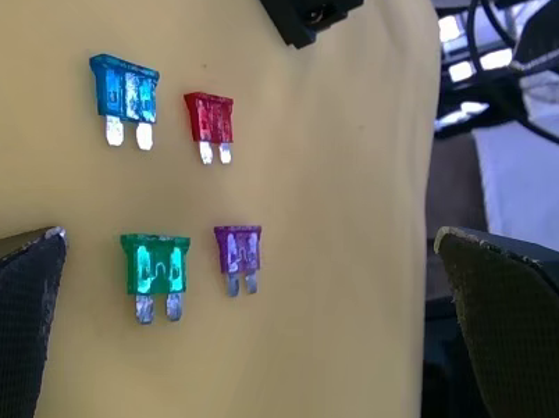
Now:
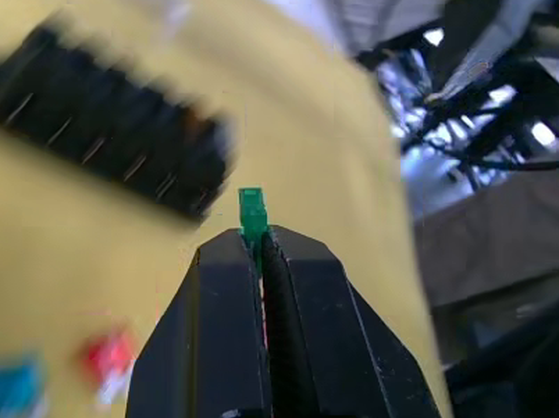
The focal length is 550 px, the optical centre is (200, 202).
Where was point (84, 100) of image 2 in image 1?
out of view
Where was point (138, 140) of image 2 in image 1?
out of view
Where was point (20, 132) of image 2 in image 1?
out of view
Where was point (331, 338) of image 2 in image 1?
on the gripper
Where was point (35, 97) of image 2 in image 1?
out of view
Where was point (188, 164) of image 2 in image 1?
out of view
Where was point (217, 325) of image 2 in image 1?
on the gripper
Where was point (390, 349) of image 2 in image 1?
on the gripper
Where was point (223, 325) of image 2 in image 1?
on the gripper
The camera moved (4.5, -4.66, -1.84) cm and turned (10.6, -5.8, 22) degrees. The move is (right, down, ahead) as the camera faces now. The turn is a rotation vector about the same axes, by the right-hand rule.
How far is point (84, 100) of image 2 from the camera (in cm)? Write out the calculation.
In image 1: out of view, so can't triangulate
Estimated depth ≈ 20.0 cm
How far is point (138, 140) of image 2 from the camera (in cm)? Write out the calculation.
In image 1: out of view, so can't triangulate
Estimated depth ≈ 21.5 cm
